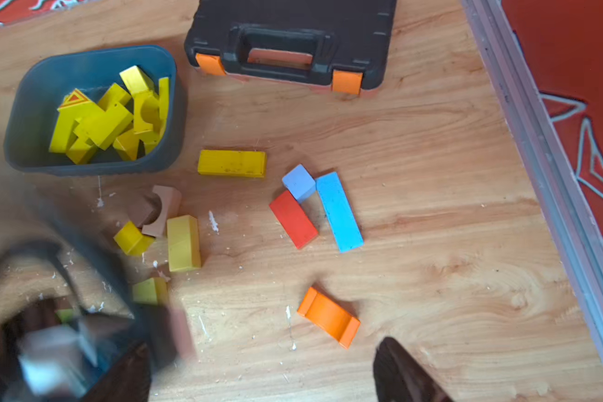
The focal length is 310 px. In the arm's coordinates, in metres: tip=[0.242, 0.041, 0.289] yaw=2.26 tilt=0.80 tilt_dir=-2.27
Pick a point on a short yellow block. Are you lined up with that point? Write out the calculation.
Short yellow block: pixel (217, 162)
Where the gripper would land if lowered straight down: (311, 311)
Error right in the image ≈ -0.119 m
Error up in the image ≈ 0.170 m
Image right, in the arm's axes = (cos(yaw), sin(yaw)) = (cos(2.26), sin(2.26)) = (-0.636, 0.772)
Image up, in the arm's axes = (-sin(yaw), cos(yaw)) = (-0.772, -0.636)
Move = error right * image right + error up * image up = -0.119 * (-0.636, 0.772) + 0.170 * (-0.772, -0.636) = (-0.056, -0.200) m
New position = tip + move = (0.242, 0.041) + (-0.056, -0.200) = (0.186, -0.159) m
Distance to move = sqrt((-0.056)^2 + (-0.200)^2) = 0.208 m
Lined up (within 0.02 m)? 0.208 >= 0.02, so no
